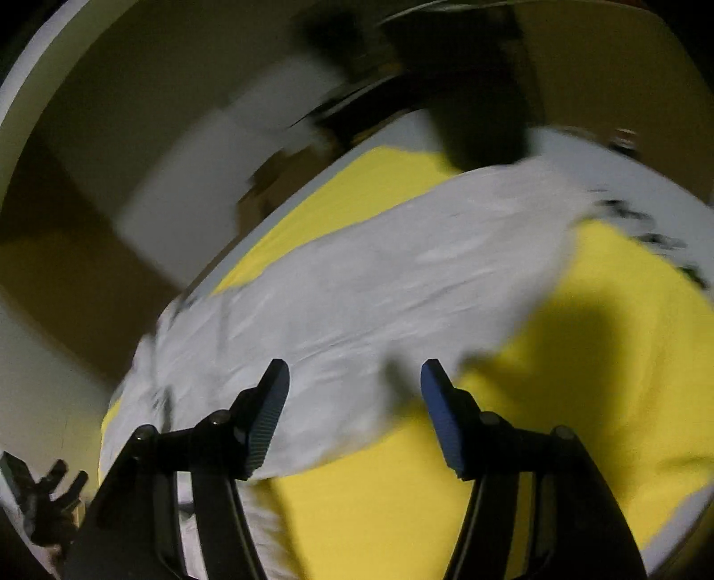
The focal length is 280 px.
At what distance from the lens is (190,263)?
66.54 inches

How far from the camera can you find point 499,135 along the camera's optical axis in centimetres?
24.3

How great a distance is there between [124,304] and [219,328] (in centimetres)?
134.3

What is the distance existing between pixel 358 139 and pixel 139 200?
1.415 m

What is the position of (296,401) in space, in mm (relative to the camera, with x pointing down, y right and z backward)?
(84, -47, -202)

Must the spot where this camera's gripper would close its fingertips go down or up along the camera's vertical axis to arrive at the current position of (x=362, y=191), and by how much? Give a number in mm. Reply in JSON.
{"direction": "up", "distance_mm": 207}

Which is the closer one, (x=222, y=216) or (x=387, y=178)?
(x=387, y=178)

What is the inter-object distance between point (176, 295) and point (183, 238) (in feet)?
1.370

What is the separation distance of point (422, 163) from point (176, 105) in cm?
163.1

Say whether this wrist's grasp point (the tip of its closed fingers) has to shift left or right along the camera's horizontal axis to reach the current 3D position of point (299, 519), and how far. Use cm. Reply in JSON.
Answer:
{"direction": "left", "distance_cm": 4.3}

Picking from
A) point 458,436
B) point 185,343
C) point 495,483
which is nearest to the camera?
point 495,483

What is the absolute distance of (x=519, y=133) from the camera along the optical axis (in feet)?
0.771

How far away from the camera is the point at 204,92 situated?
1100 millimetres

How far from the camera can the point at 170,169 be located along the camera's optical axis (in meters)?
1.282

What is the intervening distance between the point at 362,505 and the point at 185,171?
6.023 feet

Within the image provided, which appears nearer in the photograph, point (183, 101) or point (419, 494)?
point (419, 494)

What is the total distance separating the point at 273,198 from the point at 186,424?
1.106 metres

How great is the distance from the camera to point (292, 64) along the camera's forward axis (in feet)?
3.906

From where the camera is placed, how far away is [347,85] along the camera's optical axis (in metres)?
1.265

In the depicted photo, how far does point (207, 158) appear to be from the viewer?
135.7cm

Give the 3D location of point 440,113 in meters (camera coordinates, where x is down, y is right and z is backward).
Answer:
(-0.219, 0.101, -0.270)

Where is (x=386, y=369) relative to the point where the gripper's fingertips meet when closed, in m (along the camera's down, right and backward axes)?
(0.016, 0.020, -0.060)

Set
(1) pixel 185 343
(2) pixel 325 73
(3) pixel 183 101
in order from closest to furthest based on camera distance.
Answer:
(1) pixel 185 343 < (3) pixel 183 101 < (2) pixel 325 73

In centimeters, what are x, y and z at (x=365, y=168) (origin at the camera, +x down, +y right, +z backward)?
(-23.8, 1.6, -47.9)

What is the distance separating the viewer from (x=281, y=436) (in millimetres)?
187

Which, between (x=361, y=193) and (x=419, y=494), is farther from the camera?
(x=361, y=193)

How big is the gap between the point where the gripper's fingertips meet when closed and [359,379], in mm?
67
